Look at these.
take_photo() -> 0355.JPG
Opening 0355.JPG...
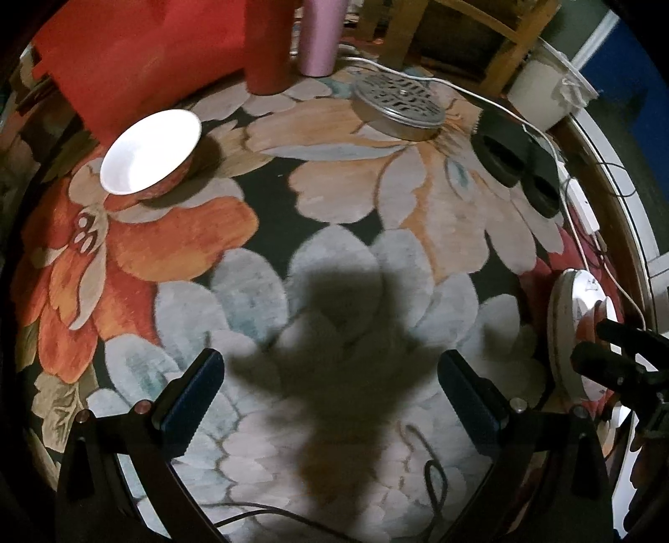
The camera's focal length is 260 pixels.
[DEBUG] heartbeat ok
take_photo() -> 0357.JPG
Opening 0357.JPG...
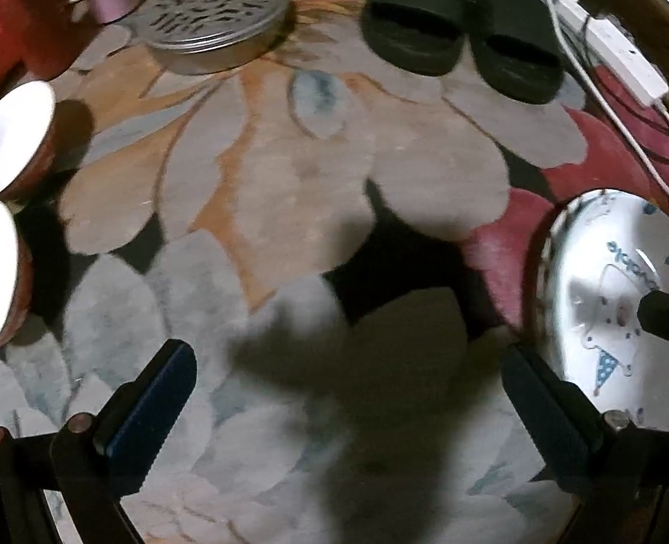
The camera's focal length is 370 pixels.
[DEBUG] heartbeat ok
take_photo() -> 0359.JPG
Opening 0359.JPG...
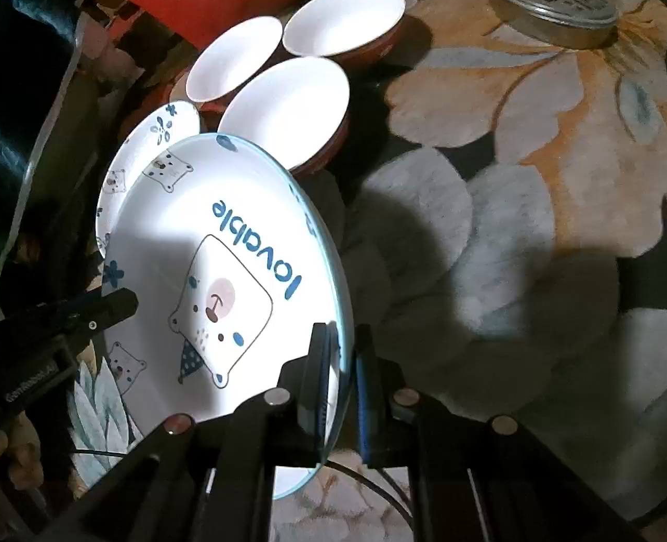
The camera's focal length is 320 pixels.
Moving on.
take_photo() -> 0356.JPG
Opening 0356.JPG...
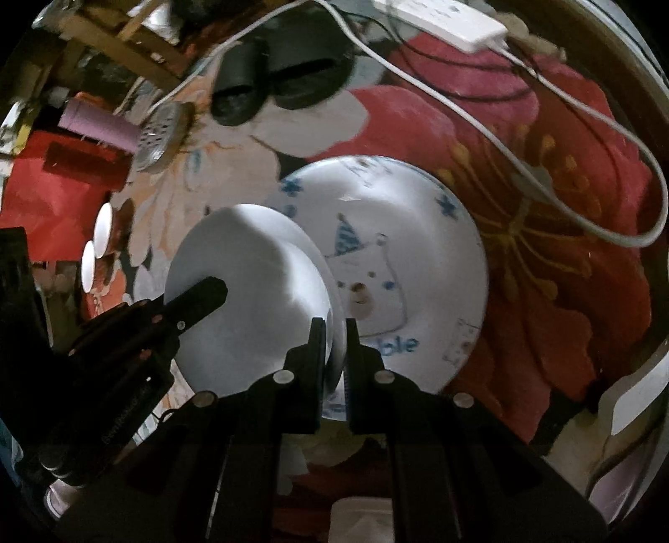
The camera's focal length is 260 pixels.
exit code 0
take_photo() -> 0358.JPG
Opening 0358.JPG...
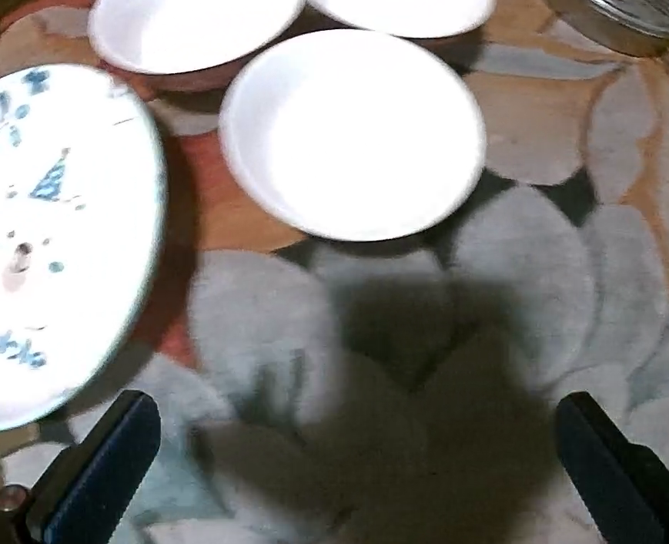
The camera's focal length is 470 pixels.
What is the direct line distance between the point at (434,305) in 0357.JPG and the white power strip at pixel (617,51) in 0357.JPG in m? 0.407
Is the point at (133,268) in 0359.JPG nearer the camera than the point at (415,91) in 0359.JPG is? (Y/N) Y
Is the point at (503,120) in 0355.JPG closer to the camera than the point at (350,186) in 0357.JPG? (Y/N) N
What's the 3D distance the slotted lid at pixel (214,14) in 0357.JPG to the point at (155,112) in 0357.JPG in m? 0.094
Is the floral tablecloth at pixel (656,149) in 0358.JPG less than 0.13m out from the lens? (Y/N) N
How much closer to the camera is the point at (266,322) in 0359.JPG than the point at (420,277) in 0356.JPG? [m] 0.029
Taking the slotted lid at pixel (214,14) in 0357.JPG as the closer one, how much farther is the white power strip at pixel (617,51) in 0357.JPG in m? 0.053
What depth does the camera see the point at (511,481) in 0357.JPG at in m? 0.192
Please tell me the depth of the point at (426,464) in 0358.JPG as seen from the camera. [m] 0.195
